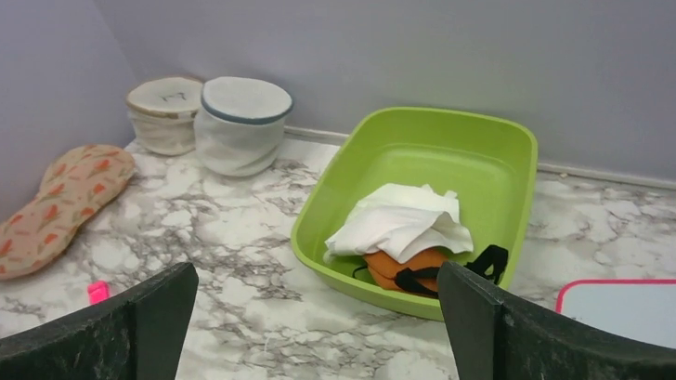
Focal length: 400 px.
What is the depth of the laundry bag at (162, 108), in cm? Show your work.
Real span ~ 15.2 cm
Edges: (158, 152), (165, 78)
Span in pixels = sqrt((165 - 158)**2 + (152 - 78)**2) = 74 px
Depth = focal length * real span / span in pixels = 400 * 15.2 / 74 = 82.2 cm
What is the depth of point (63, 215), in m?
0.670
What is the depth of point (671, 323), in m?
0.374
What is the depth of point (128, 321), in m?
0.099
